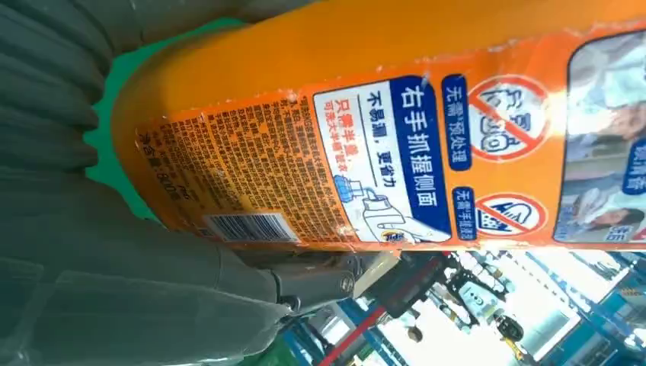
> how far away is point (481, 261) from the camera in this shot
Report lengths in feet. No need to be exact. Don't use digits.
ten feet
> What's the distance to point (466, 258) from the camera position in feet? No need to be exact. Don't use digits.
eleven feet
